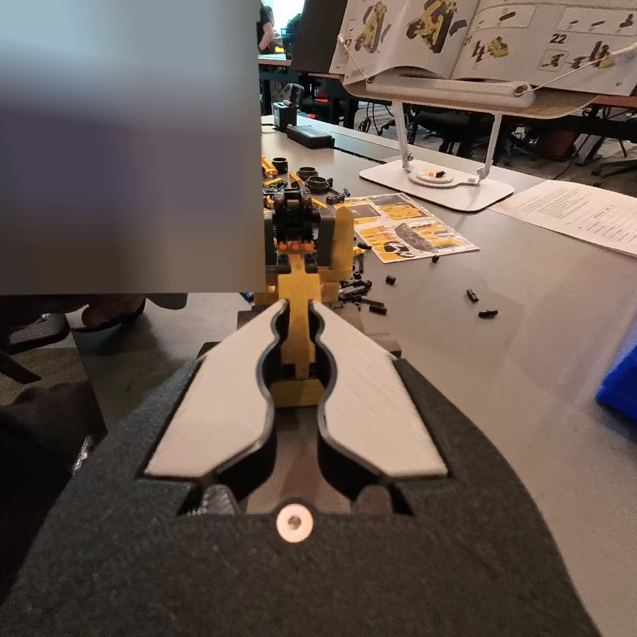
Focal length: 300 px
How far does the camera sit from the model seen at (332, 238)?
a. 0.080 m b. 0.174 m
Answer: b
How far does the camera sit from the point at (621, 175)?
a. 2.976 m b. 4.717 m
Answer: a
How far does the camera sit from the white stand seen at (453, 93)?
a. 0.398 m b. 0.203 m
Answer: a
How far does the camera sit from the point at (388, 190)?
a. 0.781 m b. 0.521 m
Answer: b
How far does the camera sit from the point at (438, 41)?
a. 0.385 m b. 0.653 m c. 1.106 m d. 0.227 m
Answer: a
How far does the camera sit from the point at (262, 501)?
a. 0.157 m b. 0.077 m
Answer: a
